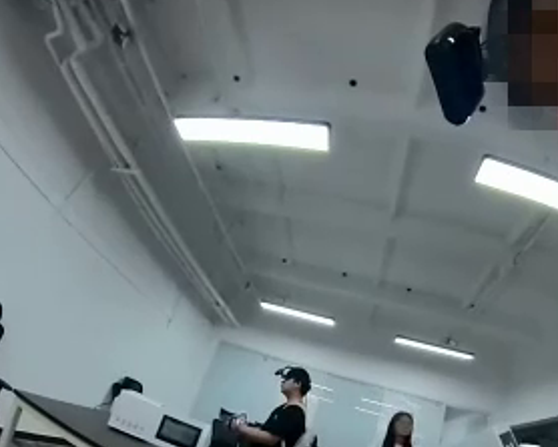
Along the camera's viewing axis, the surface at [189, 95] is 2.99 meters out.
The distance between the camera and the surface at [412, 265] comes out to 3.76 meters.
When the surface at [135, 175] and the surface at [292, 163] are compared by distance to the camera, the closer is the surface at [135, 175].
Given the surface at [330, 383] and the surface at [530, 401], the farther one from the lens is the surface at [330, 383].
The Euclidean distance from the surface at [412, 265] to the surface at [247, 247] measures 2.56 meters.
Seen from the camera, the surface at [247, 247] lies at a depth of 4.94 meters.
The distance of the surface at [530, 401] from the surface at [189, 95] is about 5.67 meters.
